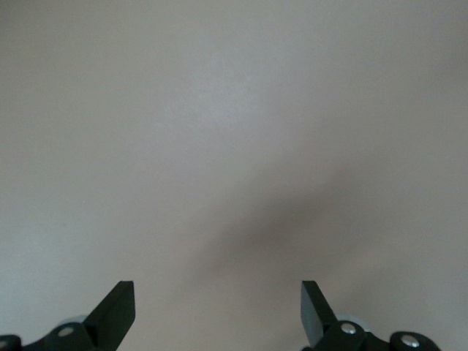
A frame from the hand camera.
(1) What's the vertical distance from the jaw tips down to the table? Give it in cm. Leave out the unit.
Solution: 21.2
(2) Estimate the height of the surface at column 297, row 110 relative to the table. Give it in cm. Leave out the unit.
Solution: 0.0
